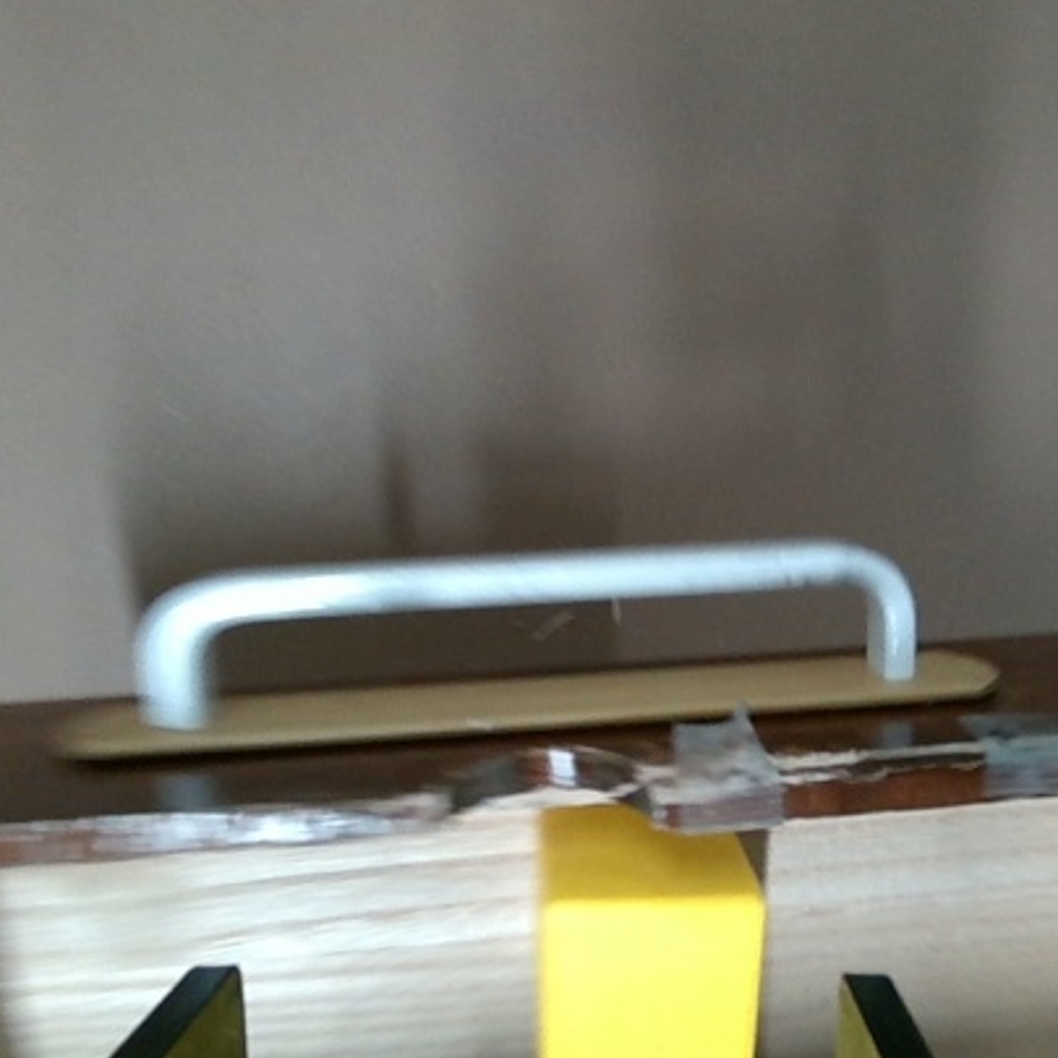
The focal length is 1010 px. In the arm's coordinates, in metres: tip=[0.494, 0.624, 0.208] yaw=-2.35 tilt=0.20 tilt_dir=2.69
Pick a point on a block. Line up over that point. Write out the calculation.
Block: at (649, 954)
Spot straight below the gripper: (548, 844)
Error right in the picture ≈ 0.019 m
Error up in the picture ≈ -0.019 m
Picture right, in the arm's axes = (cos(yaw), sin(yaw)) = (cos(-2.35), sin(-2.35)) = (-0.703, -0.711)
Picture up, in the arm's axes = (-sin(yaw), cos(yaw)) = (0.711, -0.703)
Move = error right × picture right + error up × picture up = 0.019 × (-0.703, -0.711) + (-0.019) × (0.711, -0.703) = (-0.027, 0.000) m
Goal = tip + move = (0.494, 0.624) + (-0.027, 0.000) = (0.467, 0.624) m
Distance to move = √((-0.027)² + 0.000²) = 0.027 m
Lined up already (within 0.02 m)? 0.027 ≥ 0.02, so no
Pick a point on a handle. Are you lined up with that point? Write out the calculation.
Handle: at (521, 581)
Spot straight below the gripper: (548, 844)
Error right in the picture ≈ -0.004 m
Error up in the picture ≈ 0.059 m
Picture right, in the arm's axes = (cos(yaw), sin(yaw)) = (cos(-2.35), sin(-2.35)) = (-0.703, -0.711)
Picture up, in the arm's axes = (-sin(yaw), cos(yaw)) = (0.711, -0.703)
Move = error right × picture right + error up × picture up = -0.004 × (-0.703, -0.711) + 0.059 × (0.711, -0.703) = (0.045, -0.039) m
Goal = tip + move = (0.494, 0.624) + (0.045, -0.039) = (0.539, 0.585) m
Distance to move = √(0.045² + (-0.039)²) = 0.060 m
Lined up (within 0.02 m)? 0.060 ≥ 0.02, so no
